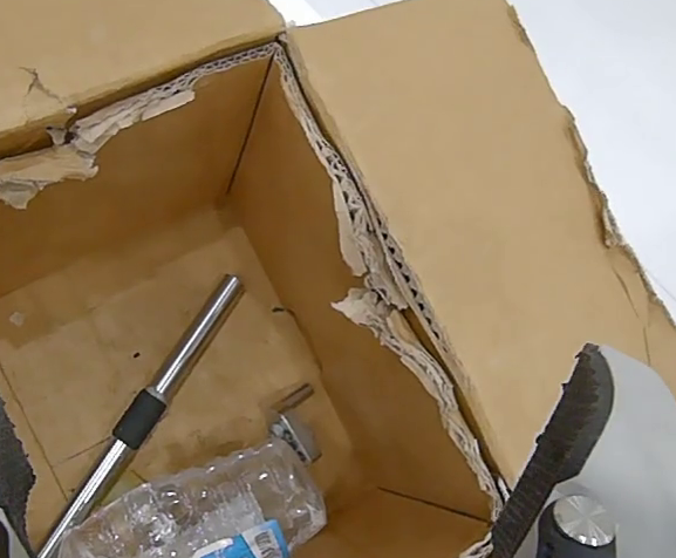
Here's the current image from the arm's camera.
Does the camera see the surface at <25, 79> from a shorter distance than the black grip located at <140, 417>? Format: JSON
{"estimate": true}

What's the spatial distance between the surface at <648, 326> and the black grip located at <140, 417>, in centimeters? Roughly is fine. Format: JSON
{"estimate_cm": 28}

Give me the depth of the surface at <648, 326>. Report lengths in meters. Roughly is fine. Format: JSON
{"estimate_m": 0.27}

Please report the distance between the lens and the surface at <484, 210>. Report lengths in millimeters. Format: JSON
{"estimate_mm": 255}

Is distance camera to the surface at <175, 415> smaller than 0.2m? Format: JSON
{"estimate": false}

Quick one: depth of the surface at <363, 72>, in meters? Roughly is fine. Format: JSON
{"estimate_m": 0.25}

